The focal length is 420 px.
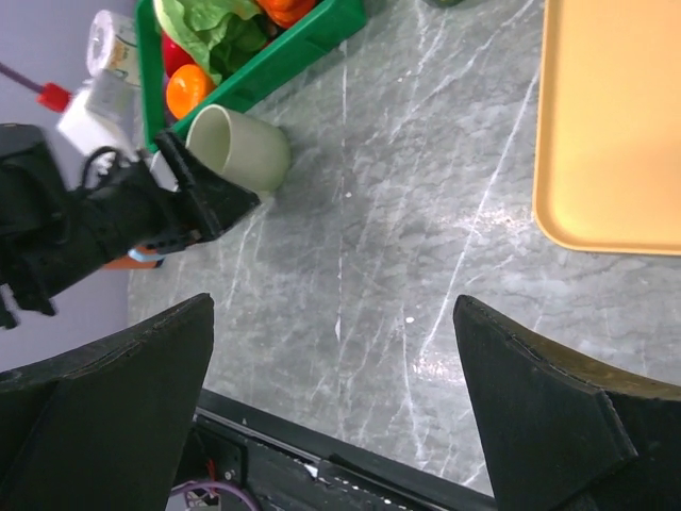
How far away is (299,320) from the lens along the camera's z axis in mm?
474

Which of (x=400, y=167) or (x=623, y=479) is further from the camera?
(x=400, y=167)

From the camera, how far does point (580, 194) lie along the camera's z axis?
296mm

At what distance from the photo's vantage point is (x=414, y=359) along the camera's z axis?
0.380m

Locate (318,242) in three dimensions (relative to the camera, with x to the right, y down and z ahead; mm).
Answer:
(-32, -12, 459)

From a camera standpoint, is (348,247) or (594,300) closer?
(594,300)

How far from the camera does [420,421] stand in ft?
1.227

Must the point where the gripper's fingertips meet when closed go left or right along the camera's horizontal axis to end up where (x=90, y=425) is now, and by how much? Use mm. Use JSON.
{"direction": "left", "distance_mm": 44}

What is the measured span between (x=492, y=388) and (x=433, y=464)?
11.65 inches

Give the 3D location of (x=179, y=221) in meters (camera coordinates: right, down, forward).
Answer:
(-0.148, -0.027, 0.366)

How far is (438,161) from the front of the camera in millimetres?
370

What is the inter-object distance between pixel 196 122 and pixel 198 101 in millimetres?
84

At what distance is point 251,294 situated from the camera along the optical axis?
0.530 metres

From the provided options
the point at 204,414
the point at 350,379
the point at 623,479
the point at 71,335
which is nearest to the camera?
the point at 623,479

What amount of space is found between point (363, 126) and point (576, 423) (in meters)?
0.388

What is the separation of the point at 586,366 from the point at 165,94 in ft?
2.159

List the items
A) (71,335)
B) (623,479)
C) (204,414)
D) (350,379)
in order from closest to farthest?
(623,479) < (350,379) < (204,414) < (71,335)

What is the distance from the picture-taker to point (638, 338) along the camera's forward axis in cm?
27.4

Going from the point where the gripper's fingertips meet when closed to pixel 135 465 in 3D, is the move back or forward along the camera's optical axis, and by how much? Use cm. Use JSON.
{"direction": "back", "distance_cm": 5.4}

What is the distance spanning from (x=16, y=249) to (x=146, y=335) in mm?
247

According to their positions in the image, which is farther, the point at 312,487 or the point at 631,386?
the point at 312,487

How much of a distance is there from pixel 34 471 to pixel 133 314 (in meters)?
0.754

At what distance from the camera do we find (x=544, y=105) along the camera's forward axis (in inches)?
12.03

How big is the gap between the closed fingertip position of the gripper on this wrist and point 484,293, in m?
0.224

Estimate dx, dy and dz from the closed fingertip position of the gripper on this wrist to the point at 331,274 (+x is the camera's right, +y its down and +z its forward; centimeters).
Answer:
(-1.3, 0.4, 29.7)

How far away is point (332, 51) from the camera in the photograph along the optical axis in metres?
0.454

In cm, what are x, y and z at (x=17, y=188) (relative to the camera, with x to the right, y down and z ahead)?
(-20.7, -4.0, 25.9)
